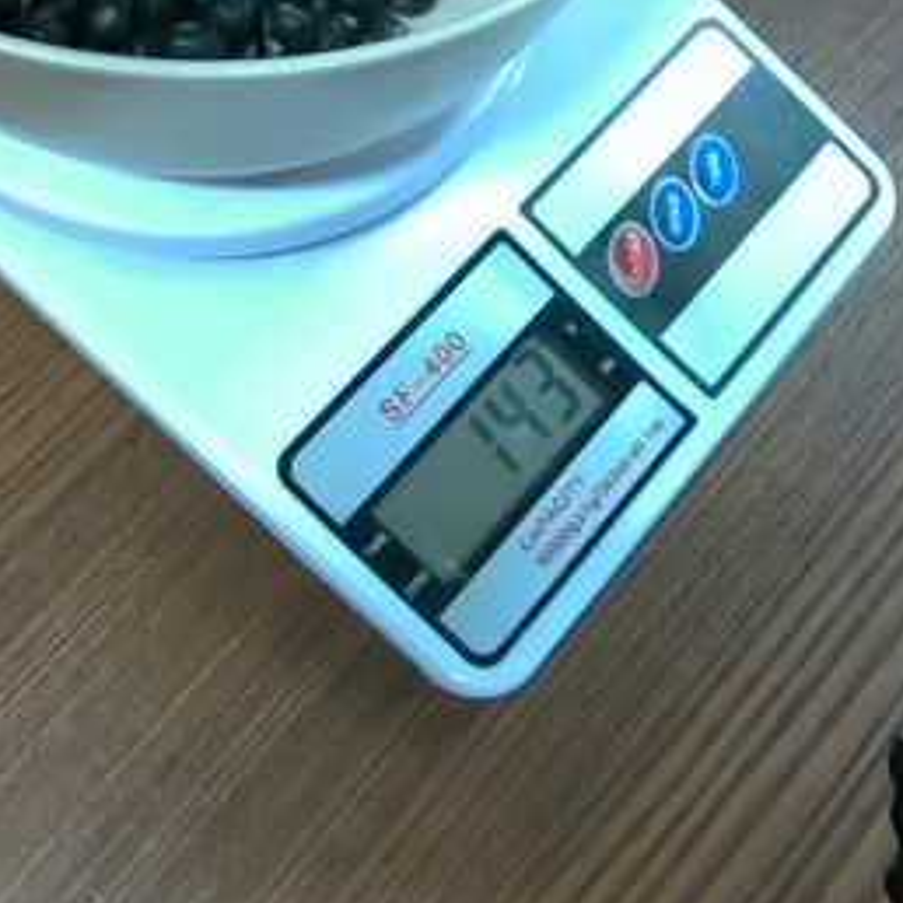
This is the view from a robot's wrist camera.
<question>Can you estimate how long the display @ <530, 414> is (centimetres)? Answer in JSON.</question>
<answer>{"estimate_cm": 5.0}</answer>
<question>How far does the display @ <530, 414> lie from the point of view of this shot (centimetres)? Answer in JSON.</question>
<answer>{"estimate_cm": 22.3}</answer>
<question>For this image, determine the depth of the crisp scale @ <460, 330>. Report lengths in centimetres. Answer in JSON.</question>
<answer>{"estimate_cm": 22.3}</answer>
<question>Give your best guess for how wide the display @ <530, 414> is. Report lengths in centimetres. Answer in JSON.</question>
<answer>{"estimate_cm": 2.0}</answer>
